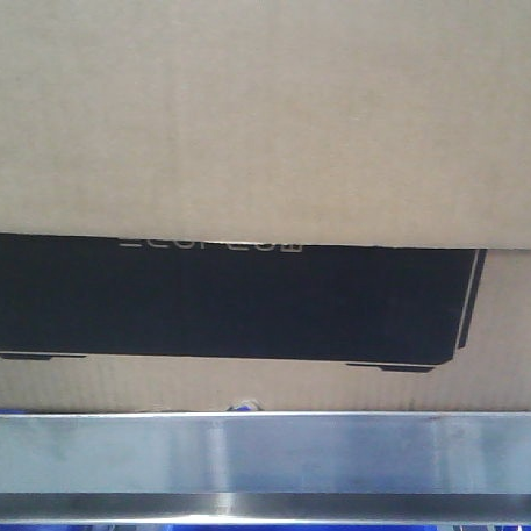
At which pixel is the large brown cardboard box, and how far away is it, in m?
(481, 213), 0.240 m
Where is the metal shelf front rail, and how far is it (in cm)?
(169, 463), 33.0 cm
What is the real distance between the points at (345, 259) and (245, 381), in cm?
9.0
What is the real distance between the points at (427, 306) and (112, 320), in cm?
15.5
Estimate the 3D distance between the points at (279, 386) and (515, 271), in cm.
13.4
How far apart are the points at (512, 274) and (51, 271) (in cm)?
21.8
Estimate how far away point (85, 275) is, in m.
0.27
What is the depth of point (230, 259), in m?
0.27
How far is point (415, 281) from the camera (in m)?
0.27
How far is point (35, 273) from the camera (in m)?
0.27
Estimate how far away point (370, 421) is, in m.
0.31
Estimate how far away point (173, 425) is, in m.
0.32
